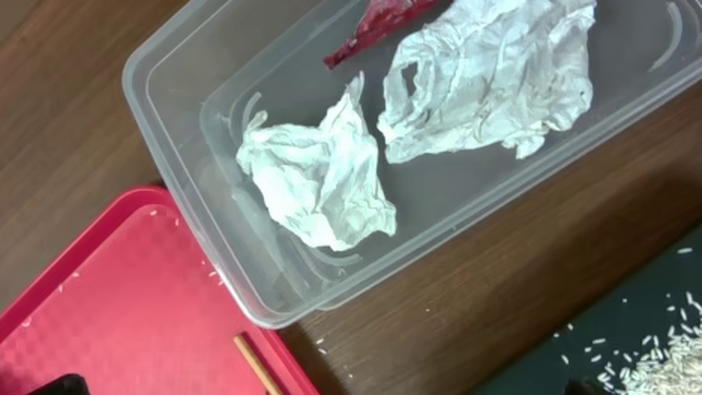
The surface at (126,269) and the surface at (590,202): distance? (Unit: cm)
Estimated: 35.0 centimetres.

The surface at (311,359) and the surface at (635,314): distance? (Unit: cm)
Estimated: 21.2 centimetres.

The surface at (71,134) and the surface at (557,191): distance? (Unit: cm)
Estimated: 39.5 centimetres.

